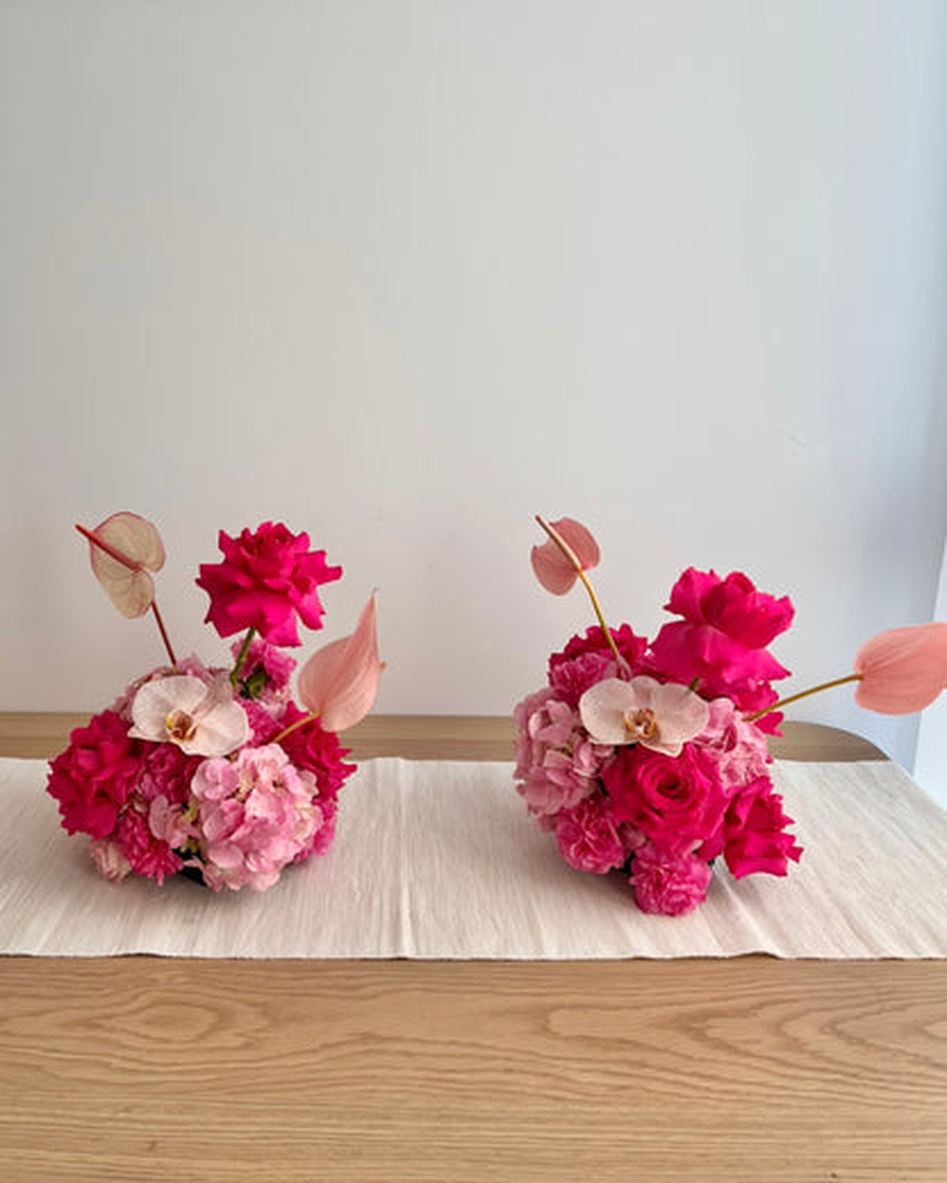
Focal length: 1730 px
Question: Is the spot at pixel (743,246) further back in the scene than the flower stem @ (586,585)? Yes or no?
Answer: Yes

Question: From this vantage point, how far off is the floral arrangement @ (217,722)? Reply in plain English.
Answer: Its depth is about 1.20 m.

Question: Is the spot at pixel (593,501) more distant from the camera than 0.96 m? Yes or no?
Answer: Yes

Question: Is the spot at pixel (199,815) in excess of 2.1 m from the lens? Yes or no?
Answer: No

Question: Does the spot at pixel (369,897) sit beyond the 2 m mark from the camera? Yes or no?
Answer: No

